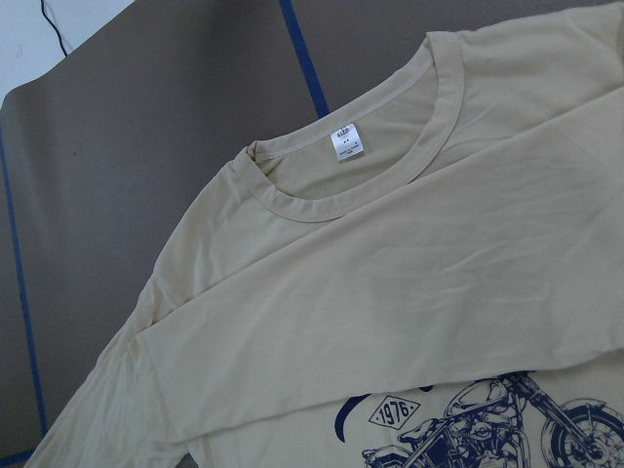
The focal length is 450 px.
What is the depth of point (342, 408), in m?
0.326
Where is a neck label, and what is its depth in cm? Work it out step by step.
Location: (345, 145)
Endpoints: (341, 127), (352, 158)
Apparent size = √((352 - 341)² + (158 - 127)²) = 33 px
Actual size ≈ 2.6 cm
Depth = focal length · actual size / apparent size = 450 · 2.6 / 33 = 35.5 cm
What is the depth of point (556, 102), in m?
0.282
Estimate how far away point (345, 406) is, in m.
0.325
